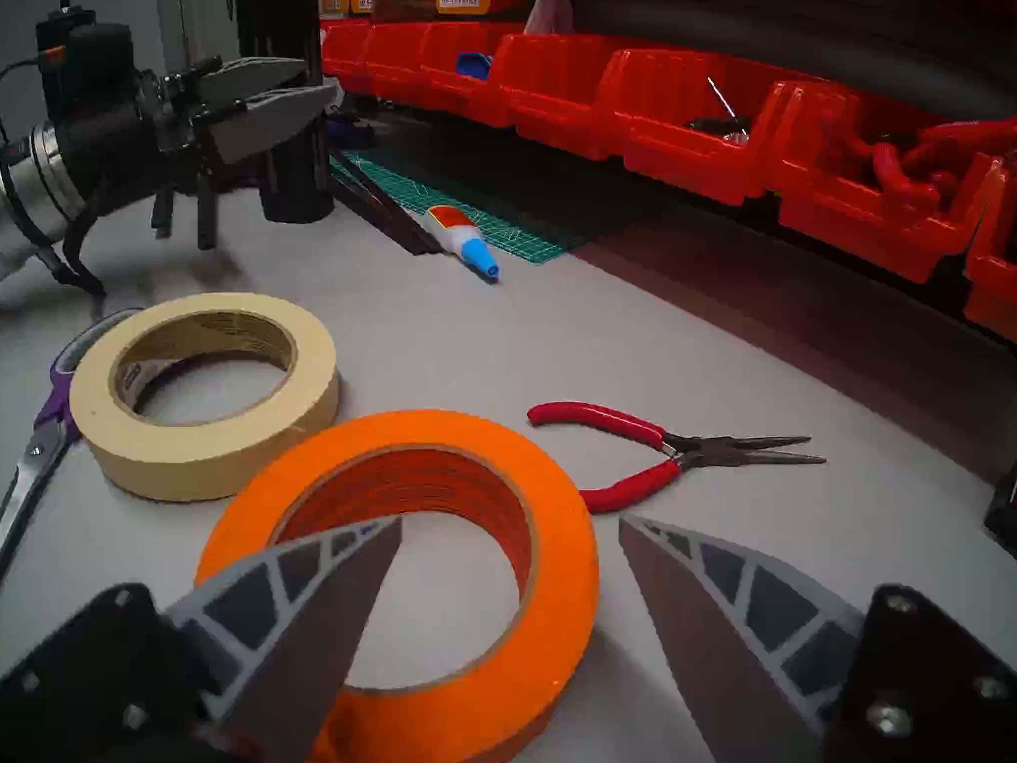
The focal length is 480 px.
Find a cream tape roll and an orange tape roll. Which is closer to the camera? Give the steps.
Cream tape roll: pixel (189, 461), depth ≈ 16.7 cm
Orange tape roll: pixel (415, 742), depth ≈ 9.8 cm
Depths: 9.8 < 16.7
Closer to the camera: orange tape roll
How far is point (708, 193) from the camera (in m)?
0.275
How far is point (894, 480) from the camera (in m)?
0.219
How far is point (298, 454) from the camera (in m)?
0.157
